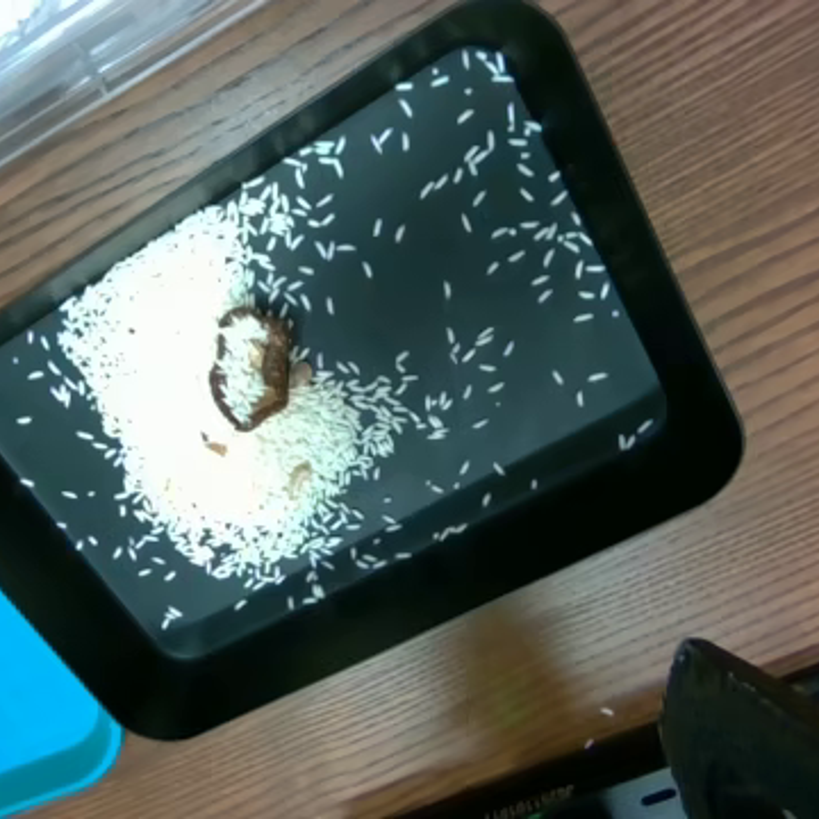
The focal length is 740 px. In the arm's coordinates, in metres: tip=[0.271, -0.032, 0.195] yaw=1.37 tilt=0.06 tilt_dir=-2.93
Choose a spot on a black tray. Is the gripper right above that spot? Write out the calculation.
Black tray: at (610, 462)
Where the gripper would land: (331, 307)
Gap right in the image ≈ 0.114 m
Gap up in the image ≈ -0.063 m
Image right, in the arm's axes = (cos(yaw), sin(yaw)) = (cos(1.37), sin(1.37)) = (0.199, 0.980)
Image up, in the arm's axes = (-sin(yaw), cos(yaw)) = (-0.980, 0.199)
Move = gap right × image right + gap up × image up = 0.114 × (0.199, 0.980) + (-0.063) × (-0.980, 0.199) = (0.084, 0.099) m
New position = tip + move = (0.271, -0.032) + (0.084, 0.099) = (0.355, 0.067) m
Length of the move = √(0.084² + 0.099²) = 0.130 m
Lined up (within 0.02 m)? 0.130 ≥ 0.02, so no
